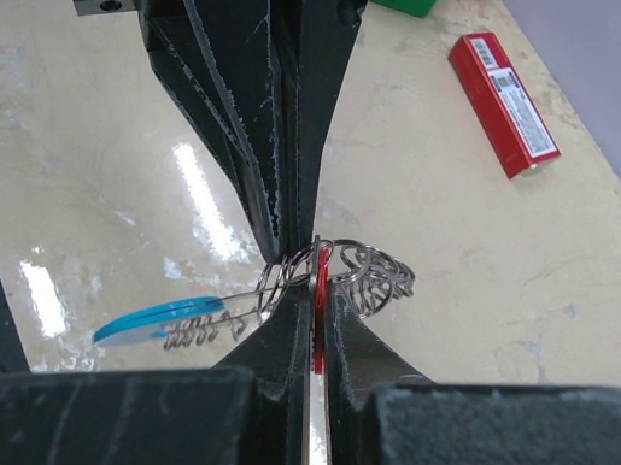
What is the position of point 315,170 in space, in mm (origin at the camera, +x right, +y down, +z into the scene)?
(1, -17, 133)

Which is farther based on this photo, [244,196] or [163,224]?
[163,224]

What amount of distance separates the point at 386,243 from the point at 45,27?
44.0 centimetres

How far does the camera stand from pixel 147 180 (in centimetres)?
48.4

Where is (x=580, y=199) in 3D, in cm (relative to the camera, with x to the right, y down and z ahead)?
(34.0, -4.2, 58.5)

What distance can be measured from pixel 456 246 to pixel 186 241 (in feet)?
0.96

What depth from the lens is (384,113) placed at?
568 millimetres

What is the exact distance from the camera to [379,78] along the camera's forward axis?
1.915 feet

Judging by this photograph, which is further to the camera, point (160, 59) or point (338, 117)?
point (338, 117)

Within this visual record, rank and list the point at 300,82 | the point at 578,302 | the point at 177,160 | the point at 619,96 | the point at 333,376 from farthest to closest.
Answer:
the point at 619,96 → the point at 578,302 → the point at 177,160 → the point at 300,82 → the point at 333,376

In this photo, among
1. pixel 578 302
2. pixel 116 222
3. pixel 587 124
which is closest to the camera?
pixel 116 222

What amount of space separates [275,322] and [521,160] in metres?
0.52

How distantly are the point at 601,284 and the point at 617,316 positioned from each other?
4.0 cm

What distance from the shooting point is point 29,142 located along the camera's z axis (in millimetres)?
474

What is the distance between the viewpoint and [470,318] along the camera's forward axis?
504 mm

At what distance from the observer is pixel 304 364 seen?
3.37 inches

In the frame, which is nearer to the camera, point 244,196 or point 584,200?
point 244,196

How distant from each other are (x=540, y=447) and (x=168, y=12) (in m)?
0.14

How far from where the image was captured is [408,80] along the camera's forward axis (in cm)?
59.2

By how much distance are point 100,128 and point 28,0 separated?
0.586 ft

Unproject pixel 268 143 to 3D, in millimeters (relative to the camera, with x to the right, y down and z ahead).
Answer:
(-11, -23, 122)

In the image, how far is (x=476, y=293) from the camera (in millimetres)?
515

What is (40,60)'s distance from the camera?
0.50 metres
